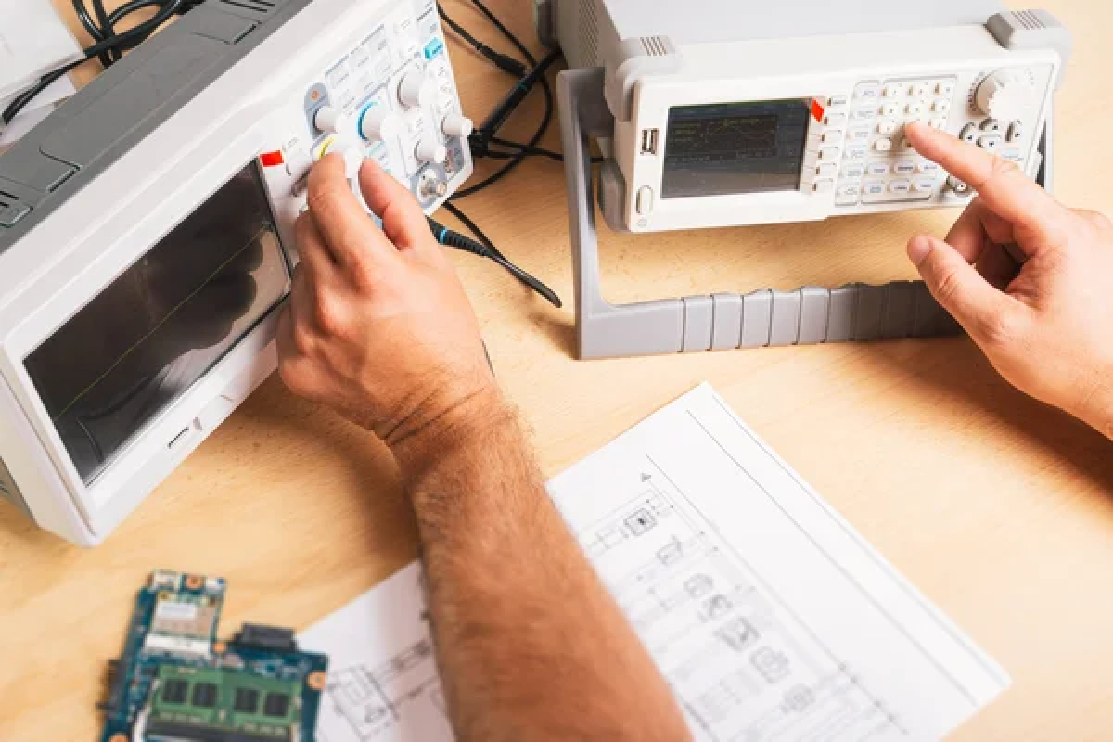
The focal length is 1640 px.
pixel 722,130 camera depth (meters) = 0.910
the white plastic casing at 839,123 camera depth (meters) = 0.909
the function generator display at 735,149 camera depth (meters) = 0.922
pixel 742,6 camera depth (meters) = 0.939
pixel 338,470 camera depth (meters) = 0.921
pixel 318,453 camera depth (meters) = 0.929
